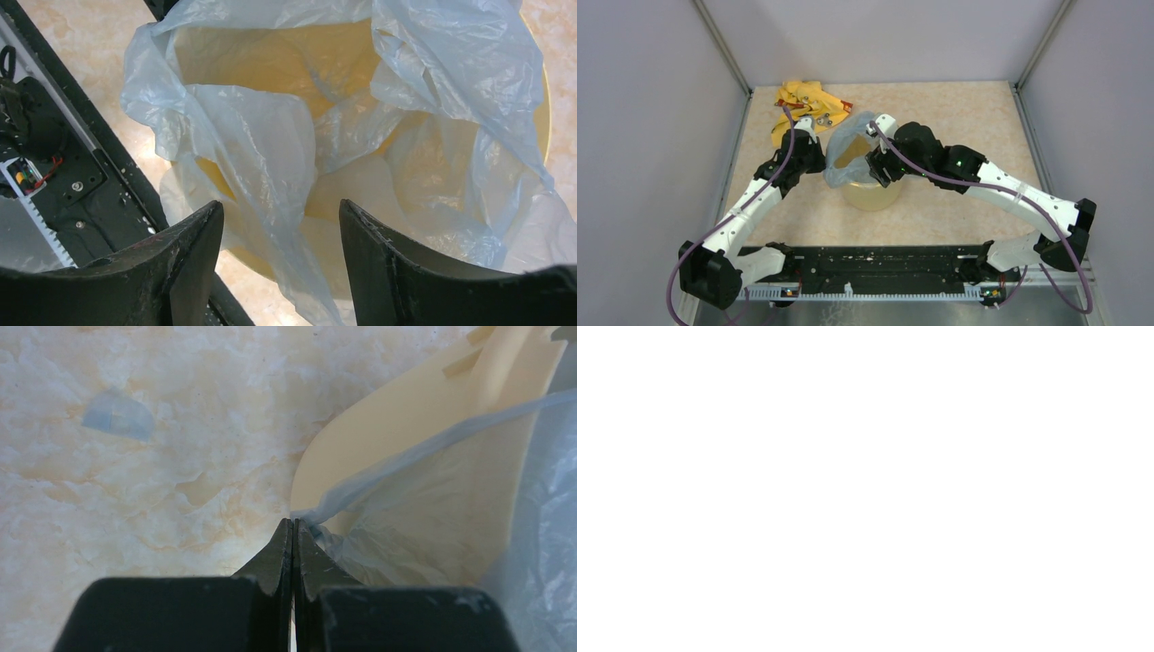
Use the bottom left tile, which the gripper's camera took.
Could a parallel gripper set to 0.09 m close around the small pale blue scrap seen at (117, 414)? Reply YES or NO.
YES
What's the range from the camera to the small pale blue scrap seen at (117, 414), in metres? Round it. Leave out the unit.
0.26
